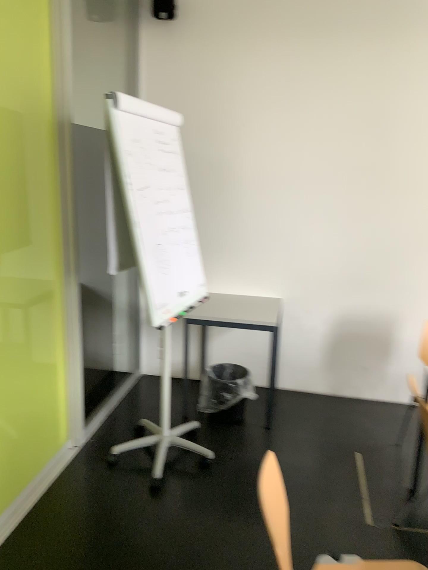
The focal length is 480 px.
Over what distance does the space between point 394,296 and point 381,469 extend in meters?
1.21

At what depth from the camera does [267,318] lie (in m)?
3.03

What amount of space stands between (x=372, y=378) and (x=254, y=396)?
0.88 metres

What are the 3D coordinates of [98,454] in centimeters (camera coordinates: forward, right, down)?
(275, -66, 102)

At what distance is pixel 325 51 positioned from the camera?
3.10 meters

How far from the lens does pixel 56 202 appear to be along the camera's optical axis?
8.13 feet

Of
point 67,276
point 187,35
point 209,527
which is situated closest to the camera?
point 209,527

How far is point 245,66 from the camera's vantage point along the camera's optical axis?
10.6 feet

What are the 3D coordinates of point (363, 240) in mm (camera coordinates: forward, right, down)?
(3305, 1045, -266)

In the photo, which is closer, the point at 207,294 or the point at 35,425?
the point at 35,425

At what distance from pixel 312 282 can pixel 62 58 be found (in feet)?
7.03

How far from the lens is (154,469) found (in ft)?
8.38

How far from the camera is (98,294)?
11.7 ft

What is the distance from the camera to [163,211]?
2453mm

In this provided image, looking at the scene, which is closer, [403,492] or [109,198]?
[403,492]

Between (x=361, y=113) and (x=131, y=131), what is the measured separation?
172 cm

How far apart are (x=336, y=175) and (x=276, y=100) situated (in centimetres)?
66

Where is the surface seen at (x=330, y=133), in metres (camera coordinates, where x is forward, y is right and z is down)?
(3.20, 0.79, -0.98)

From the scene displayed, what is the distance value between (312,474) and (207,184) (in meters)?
2.03

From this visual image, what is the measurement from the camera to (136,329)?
3842 mm

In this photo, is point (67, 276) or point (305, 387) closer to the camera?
point (67, 276)

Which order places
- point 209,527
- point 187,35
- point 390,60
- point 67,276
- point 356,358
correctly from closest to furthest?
1. point 209,527
2. point 67,276
3. point 390,60
4. point 187,35
5. point 356,358

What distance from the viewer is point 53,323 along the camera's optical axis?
2.39 meters
